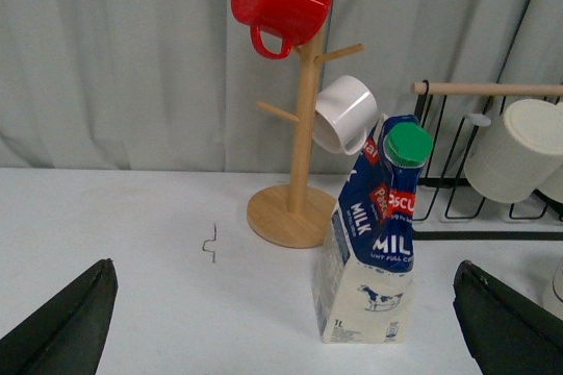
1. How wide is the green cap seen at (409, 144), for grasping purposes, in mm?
32
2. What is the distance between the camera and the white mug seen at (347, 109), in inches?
18.3
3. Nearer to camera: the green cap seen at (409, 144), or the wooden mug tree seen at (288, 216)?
green cap
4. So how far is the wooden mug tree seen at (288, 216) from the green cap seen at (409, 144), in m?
0.254
